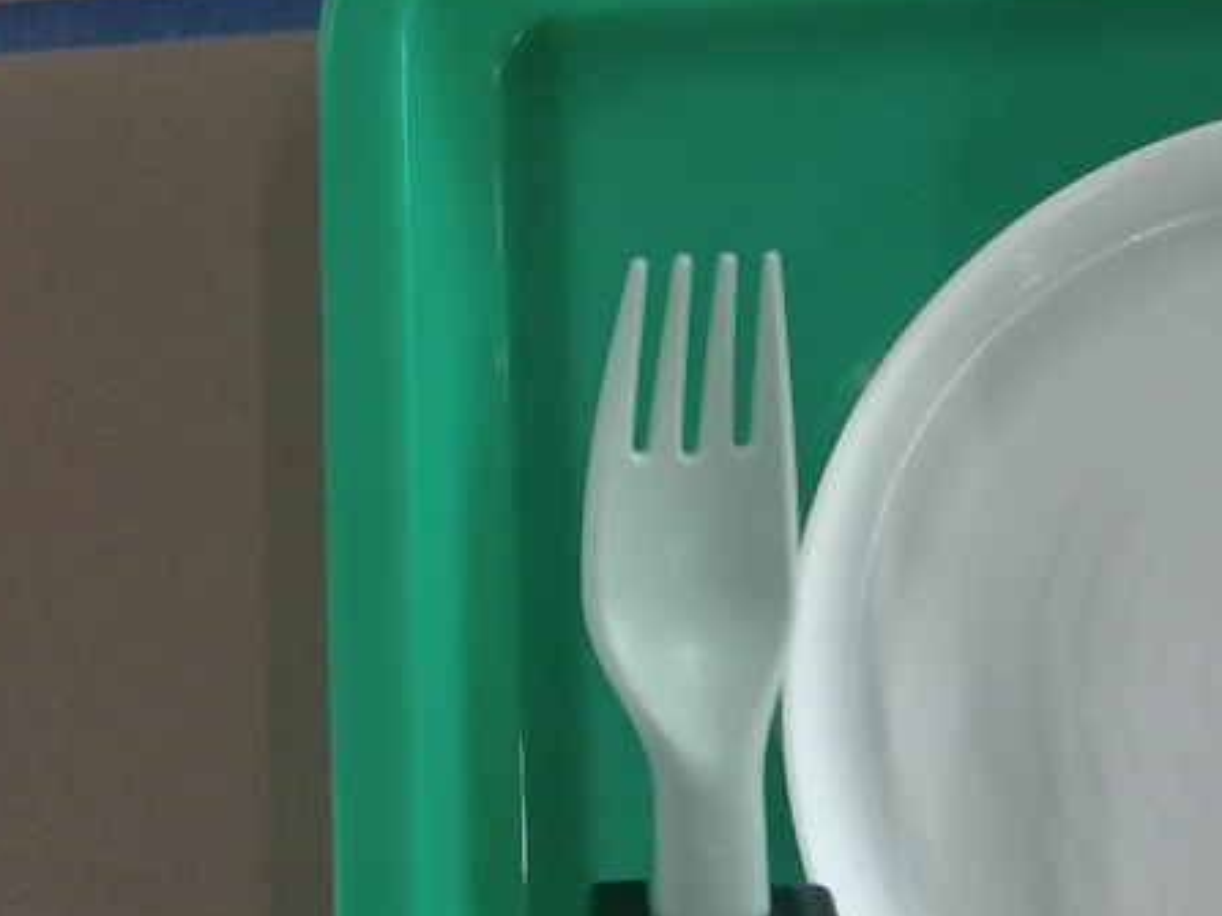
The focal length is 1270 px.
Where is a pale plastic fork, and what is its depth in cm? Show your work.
Location: (687, 545)
Edges: (583, 589), (794, 589)
Size in the image = 794 − 583 = 211 px
Actual size ≈ 2.4 cm
Distance = focal length × actual size ÷ size in the image = 1270 × 2.4 ÷ 211 = 14.4 cm
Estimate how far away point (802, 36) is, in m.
0.200
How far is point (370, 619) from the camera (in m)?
0.166
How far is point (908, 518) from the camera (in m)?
0.185
